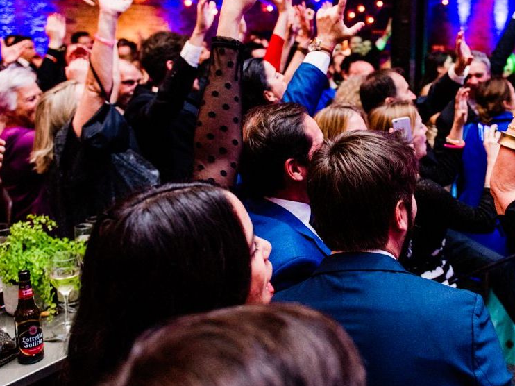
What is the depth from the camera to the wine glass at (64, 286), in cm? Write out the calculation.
Opposite edges: (63, 251), (63, 340)
Actual size parallel to the image plane ≈ 28.9 cm
Size in the image = 340 - 251 = 89 px
Focal length ≈ 610 px
Depth = focal length · actual size / size in the image = 610 · 28.9 / 89 = 198.1 cm
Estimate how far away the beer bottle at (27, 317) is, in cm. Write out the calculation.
Opposite edges: (25, 269), (32, 364)
Actual size parallel to the image plane ≈ 28.9 cm
Size in the image = √((32 - 25)² + (364 - 269)²) = 95 px
Depth = focal length · actual size / size in the image = 610 · 28.9 / 95 = 185.6 cm
